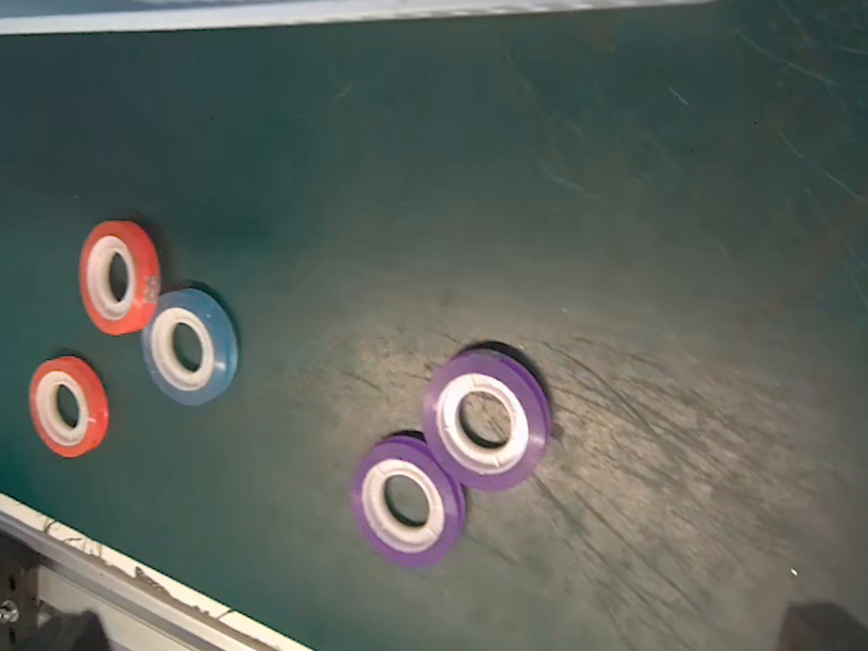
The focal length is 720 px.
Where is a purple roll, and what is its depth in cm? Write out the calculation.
Location: (481, 373)
Edges: (487, 348), (487, 490)
Size in the image = 490 - 348 = 142 px
True size ≈ 5.5 cm
Depth = focal length × true size / size in the image = 720 × 5.5 / 142 = 27.9 cm
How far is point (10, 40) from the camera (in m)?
0.38
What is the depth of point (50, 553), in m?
0.43
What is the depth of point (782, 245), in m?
0.24
